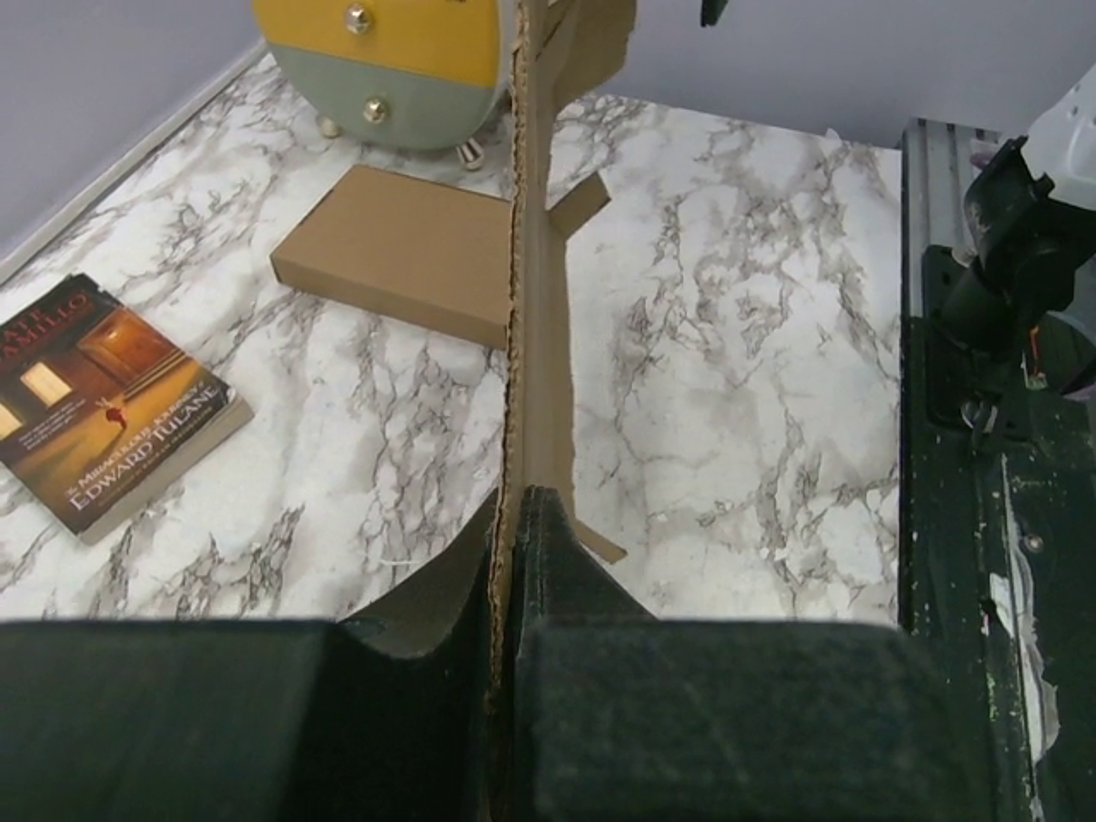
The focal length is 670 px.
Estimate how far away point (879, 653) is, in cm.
3.2
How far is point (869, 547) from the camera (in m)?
0.431
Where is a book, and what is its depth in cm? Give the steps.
Location: (108, 411)
Edges: (19, 477), (162, 334)
Span in the image = √((162 − 19)² + (477 − 334)²) = 202 px
Physical span ≈ 12.8 cm
Depth = focal length × physical span ÷ span in the image = 670 × 12.8 ÷ 202 = 42.5 cm
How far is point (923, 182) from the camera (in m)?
0.654
